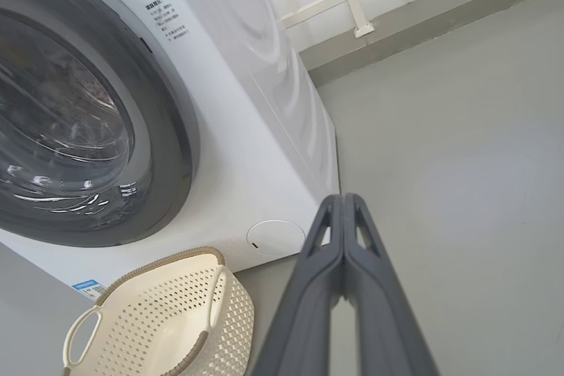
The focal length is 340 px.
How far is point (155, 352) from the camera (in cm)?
65.0
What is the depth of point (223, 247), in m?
0.636
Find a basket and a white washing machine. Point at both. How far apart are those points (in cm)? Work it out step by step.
Basket: pixel (170, 341), depth ≈ 65.6 cm
White washing machine: pixel (44, 51), depth ≈ 44.5 cm
Gap in the image plane ≈ 51.3 cm
Depth gap = 65.6 − 44.5 = 21.1 cm
Distance = √(gap in the image plane² + depth gap²) = √(51.3² + 21.1²) = 55.5 cm
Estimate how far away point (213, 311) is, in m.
0.523
